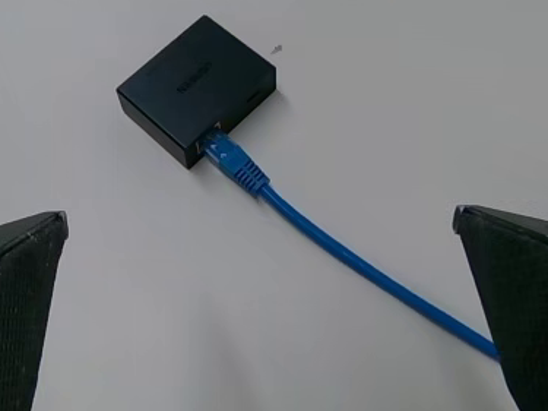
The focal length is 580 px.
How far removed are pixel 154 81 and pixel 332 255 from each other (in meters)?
0.102

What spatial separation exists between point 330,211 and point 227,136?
0.169 feet

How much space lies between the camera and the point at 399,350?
0.210 m

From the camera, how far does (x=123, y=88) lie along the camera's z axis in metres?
0.234

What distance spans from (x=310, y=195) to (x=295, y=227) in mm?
15

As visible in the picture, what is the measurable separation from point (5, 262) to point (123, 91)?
17.3 centimetres

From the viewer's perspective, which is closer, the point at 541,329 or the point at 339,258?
the point at 541,329

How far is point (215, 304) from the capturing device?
219mm

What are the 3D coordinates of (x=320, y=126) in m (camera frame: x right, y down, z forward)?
(0.019, -0.034, 0.246)

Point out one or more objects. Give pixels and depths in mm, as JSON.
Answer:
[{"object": "plug", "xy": [230, 158], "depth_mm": 231}]

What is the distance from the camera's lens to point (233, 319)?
0.217m

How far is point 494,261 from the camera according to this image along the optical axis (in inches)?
3.78

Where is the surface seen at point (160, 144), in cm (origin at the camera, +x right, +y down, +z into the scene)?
(-4.9, -2.6, 24.3)

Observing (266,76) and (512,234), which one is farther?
(266,76)

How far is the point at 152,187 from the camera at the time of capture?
0.238m

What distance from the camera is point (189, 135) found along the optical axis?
0.229 m

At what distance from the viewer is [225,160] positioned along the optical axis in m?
0.231
